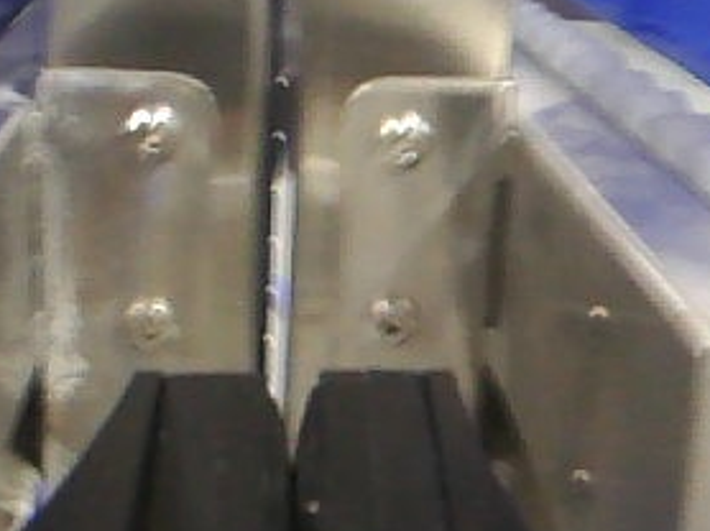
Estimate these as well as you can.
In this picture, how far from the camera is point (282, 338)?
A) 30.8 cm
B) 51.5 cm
A)
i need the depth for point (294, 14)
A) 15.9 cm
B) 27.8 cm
B)
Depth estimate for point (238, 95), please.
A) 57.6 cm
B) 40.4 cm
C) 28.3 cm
C)
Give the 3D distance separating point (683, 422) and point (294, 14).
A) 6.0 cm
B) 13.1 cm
B)
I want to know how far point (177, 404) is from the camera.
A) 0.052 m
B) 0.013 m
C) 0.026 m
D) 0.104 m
D)
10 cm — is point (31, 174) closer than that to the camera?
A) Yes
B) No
B)
